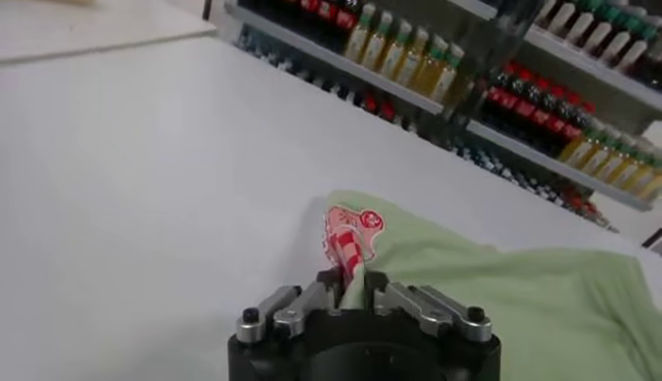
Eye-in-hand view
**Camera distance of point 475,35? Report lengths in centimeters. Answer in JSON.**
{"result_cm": 127.7}

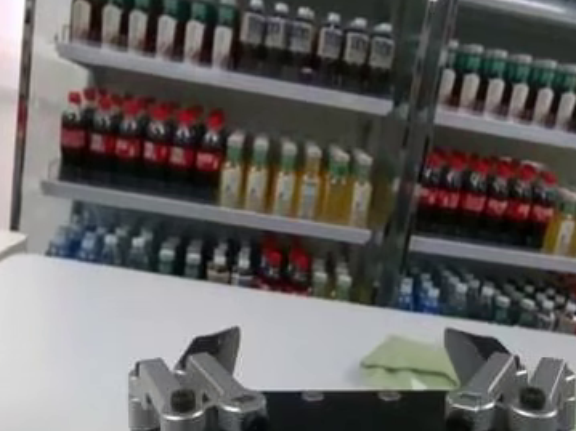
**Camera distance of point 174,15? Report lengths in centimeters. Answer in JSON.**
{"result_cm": 142.0}

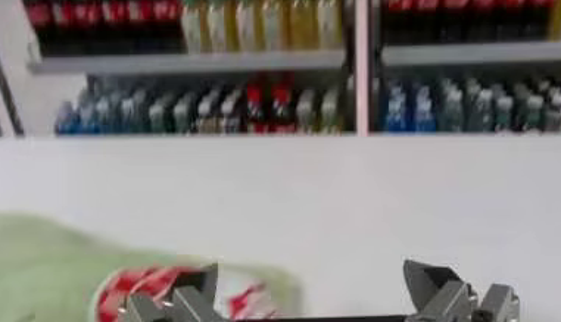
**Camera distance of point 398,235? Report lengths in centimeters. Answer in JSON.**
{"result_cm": 34.6}

